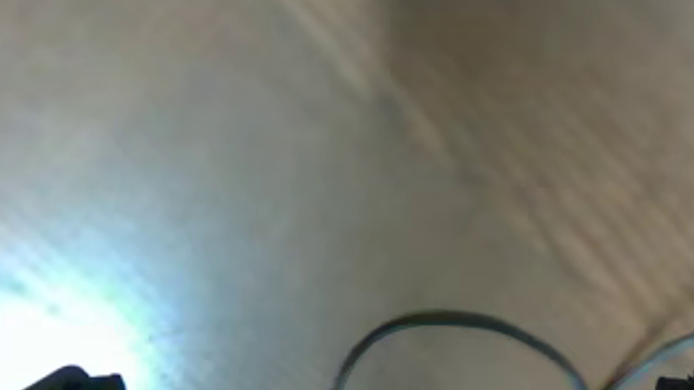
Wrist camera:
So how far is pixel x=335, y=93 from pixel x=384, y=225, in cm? 7.5
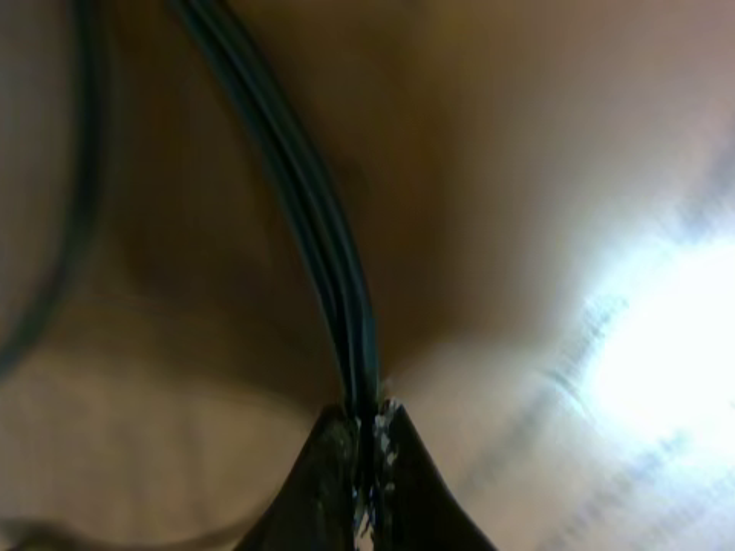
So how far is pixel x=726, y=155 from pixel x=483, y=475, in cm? 7.4
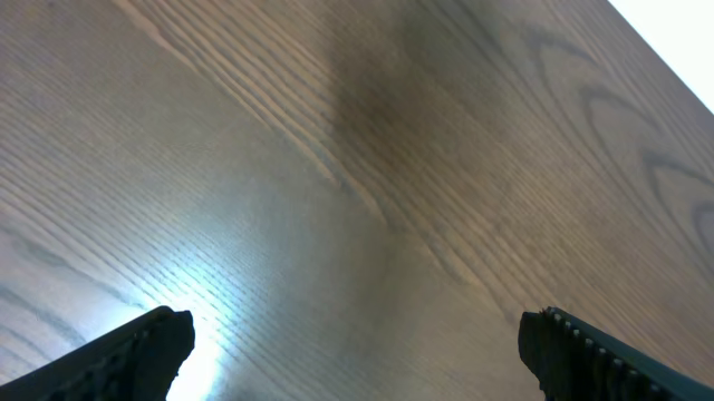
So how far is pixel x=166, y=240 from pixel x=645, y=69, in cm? 53.8
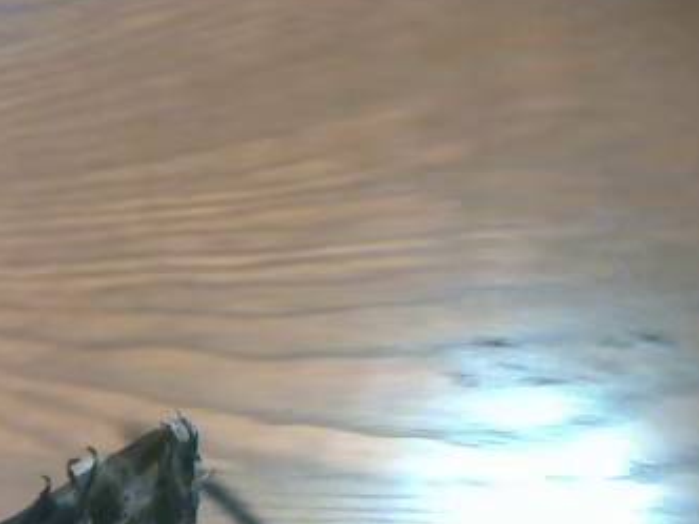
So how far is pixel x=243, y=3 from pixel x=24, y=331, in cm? 19.2
